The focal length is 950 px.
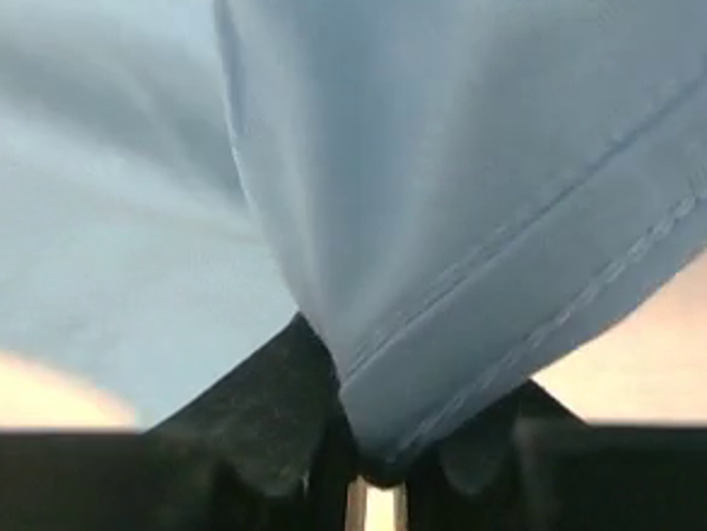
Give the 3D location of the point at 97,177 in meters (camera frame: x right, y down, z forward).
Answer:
(-0.071, -0.025, 0.268)

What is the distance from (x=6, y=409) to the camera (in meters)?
0.317

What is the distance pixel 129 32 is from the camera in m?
0.239

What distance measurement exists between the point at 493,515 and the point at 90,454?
20mm

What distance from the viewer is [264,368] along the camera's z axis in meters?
0.097

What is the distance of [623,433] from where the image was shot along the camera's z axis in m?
0.034

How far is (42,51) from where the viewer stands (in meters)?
0.249

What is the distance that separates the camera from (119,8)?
0.777 ft

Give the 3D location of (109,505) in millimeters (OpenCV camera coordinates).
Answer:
(-8, 8, 33)

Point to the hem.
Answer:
[659,187]

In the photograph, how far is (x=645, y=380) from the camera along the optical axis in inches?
8.91

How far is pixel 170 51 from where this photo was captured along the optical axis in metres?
0.237
